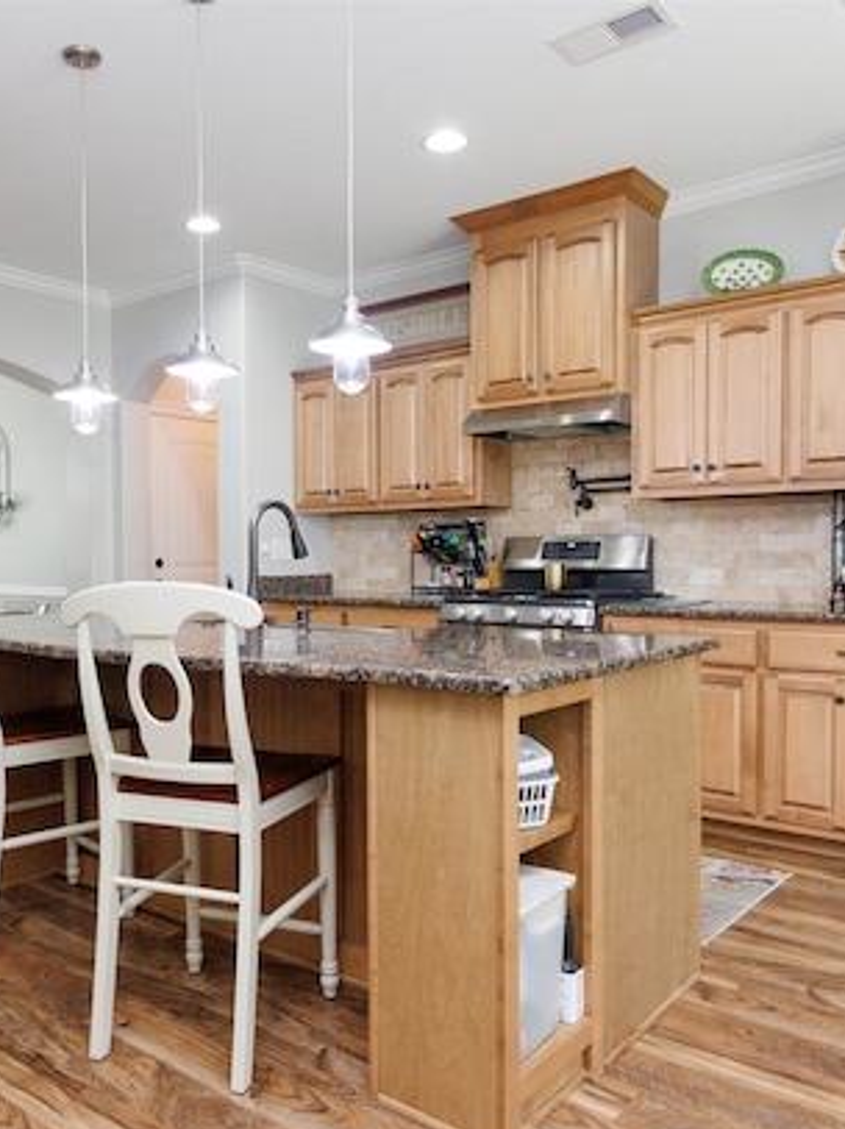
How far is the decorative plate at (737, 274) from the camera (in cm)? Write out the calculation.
Edge pixels: (700, 276), (784, 263)
True size ≈ 34.4 cm
Size in pixels = √((784 - 700)² + (276 - 263)²) = 85 px
Focal length ≈ 980 px
Depth = focal length · true size / size in pixels = 980 · 34.4 / 85 = 396.6 cm
